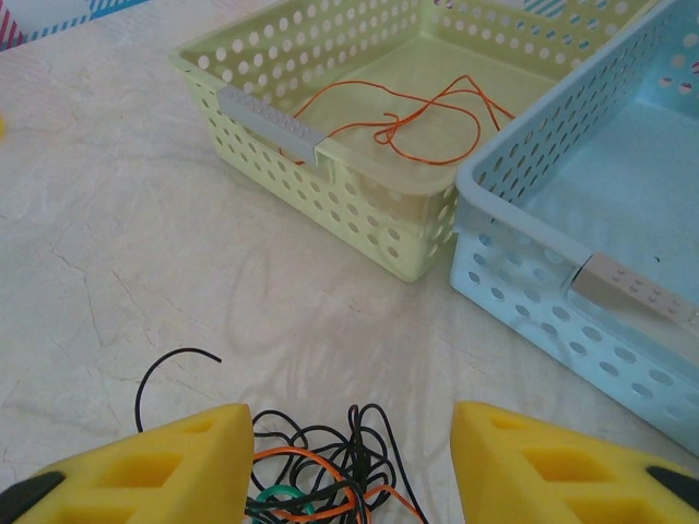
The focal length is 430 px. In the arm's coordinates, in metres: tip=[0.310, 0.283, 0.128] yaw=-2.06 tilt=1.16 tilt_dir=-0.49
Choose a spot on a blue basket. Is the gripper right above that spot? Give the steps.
Blue basket: at (579, 213)
Where the gripper would land: (352, 513)
Offset right in the image ≈ 0.151 m
Offset up in the image ≈ 0.174 m
Image right, in the arm's axes = (cos(yaw), sin(yaw)) = (cos(-2.06), sin(-2.06)) = (-0.470, -0.883)
Image up, in the arm's axes = (-sin(yaw), cos(yaw)) = (0.883, -0.470)
Move = offset right · image right + offset up · image up = 0.151 · (-0.470, -0.883) + 0.174 · (0.883, -0.470) = (0.083, -0.215) m
New position = tip + move = (0.310, 0.283) + (0.083, -0.215) = (0.393, 0.068) m
Length of the move = √(0.083² + (-0.215)²) = 0.230 m
Lined up (within 0.02 m)? 0.230 ≥ 0.02, so no
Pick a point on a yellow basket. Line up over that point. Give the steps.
Yellow basket: at (251, 71)
Where the gripper would land: (352, 513)
Offset right in the image ≈ -0.073 m
Offset up in the image ≈ 0.285 m
Image right, in the arm's axes = (cos(yaw), sin(yaw)) = (cos(-2.06), sin(-2.06)) = (-0.470, -0.883)
Image up, in the arm's axes = (-sin(yaw), cos(yaw)) = (0.883, -0.470)
Move = offset right · image right + offset up · image up = -0.073 · (-0.470, -0.883) + 0.285 · (0.883, -0.470) = (0.286, -0.069) m
New position = tip + move = (0.310, 0.283) + (0.286, -0.069) = (0.596, 0.214) m
Length of the move = √(0.286² + (-0.069)²) = 0.294 m
Lined up to begin with (within 0.02 m)? 0.294 ≥ 0.02, so no
